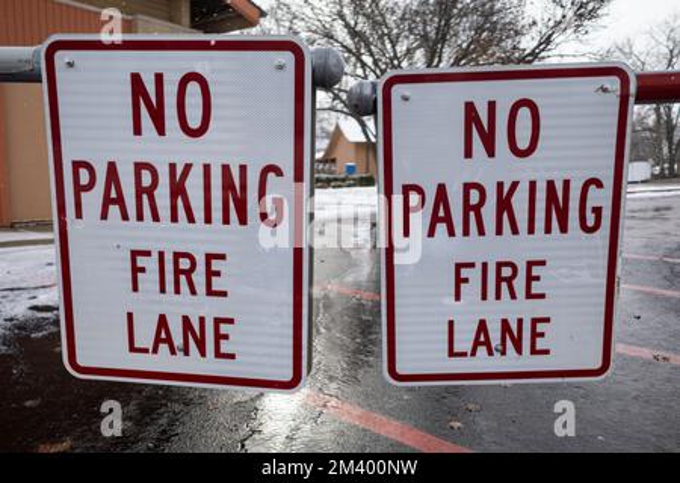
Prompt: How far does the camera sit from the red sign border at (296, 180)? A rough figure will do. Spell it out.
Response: One hundred twenty-two centimetres.

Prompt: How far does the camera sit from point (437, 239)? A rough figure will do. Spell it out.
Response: One hundred twenty-seven centimetres.

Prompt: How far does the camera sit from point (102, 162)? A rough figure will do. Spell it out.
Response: One hundred twenty-six centimetres.

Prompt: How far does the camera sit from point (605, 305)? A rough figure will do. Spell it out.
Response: One hundred twenty-eight centimetres.

